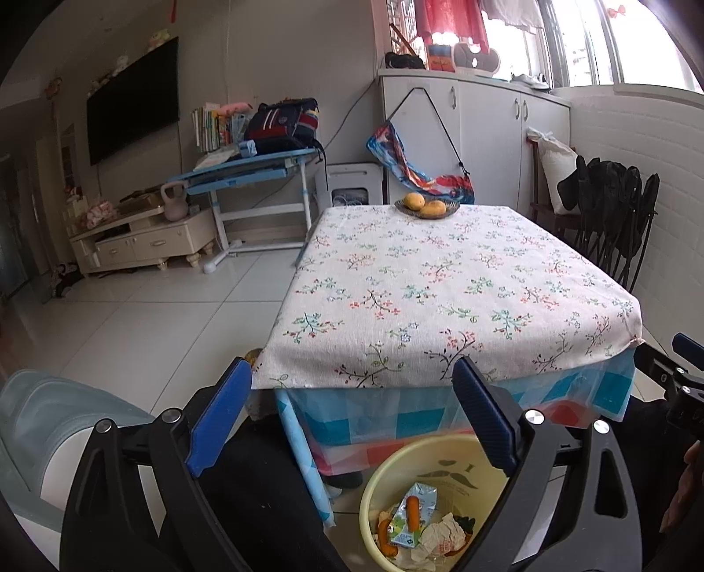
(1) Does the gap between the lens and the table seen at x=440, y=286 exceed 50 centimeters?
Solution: No
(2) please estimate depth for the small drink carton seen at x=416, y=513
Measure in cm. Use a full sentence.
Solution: Along the camera's viewing axis, the small drink carton seen at x=416, y=513 is 31.7 centimeters out.
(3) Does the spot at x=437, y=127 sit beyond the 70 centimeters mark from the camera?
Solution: Yes
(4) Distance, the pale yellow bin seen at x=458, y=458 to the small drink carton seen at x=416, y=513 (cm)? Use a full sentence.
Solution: The Euclidean distance from the pale yellow bin seen at x=458, y=458 to the small drink carton seen at x=416, y=513 measures 12.5 centimeters.
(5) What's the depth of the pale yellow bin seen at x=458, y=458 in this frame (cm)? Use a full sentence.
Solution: The distance between the lens and the pale yellow bin seen at x=458, y=458 is 32.3 centimeters.
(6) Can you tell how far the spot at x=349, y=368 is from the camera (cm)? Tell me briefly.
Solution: The depth of the spot at x=349, y=368 is 23.7 centimeters.
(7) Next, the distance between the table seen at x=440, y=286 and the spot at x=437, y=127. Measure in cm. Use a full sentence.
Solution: As the crow flies, the table seen at x=440, y=286 to the spot at x=437, y=127 is 124.1 centimeters.
